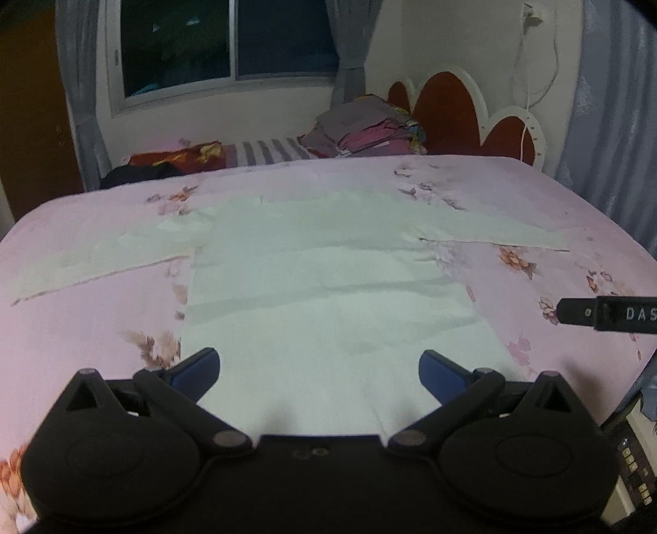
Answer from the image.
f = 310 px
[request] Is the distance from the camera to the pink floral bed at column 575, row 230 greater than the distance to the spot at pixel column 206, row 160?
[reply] No.
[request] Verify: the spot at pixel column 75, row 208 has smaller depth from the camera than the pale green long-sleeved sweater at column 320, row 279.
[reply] No.
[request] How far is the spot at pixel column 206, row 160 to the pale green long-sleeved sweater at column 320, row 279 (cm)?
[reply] 123.7
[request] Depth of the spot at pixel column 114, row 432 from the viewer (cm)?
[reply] 5.2
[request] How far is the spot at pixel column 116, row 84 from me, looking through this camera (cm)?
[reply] 144.0
